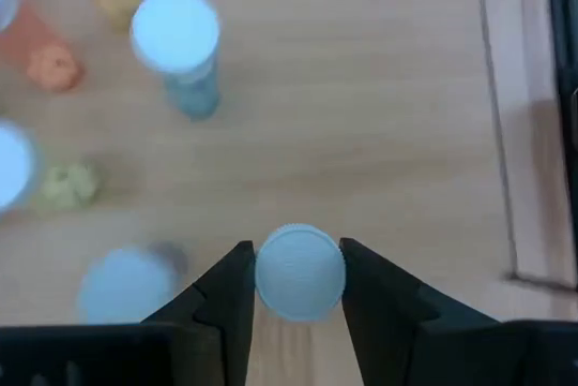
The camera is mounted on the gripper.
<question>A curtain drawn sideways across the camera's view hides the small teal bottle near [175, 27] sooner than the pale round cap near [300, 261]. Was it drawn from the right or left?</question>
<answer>left</answer>
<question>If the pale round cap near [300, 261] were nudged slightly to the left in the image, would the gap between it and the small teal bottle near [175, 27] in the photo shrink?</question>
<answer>yes</answer>
